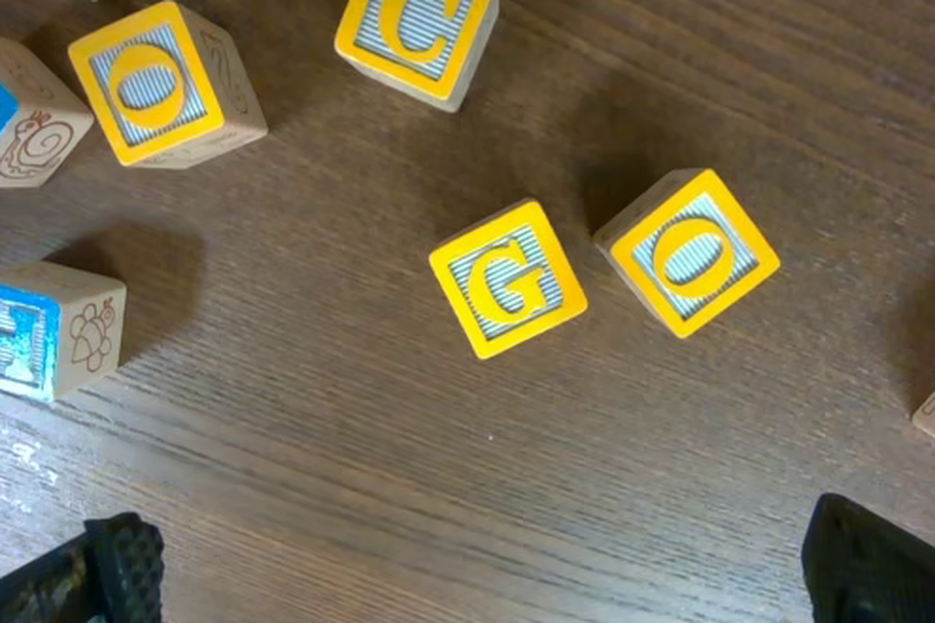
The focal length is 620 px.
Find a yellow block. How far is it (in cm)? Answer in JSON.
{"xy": [503, 269], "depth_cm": 15.1}
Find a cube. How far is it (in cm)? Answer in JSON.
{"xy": [36, 314], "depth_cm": 16.1}
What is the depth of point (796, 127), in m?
0.17
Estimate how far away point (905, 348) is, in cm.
18.0
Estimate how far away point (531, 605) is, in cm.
20.7
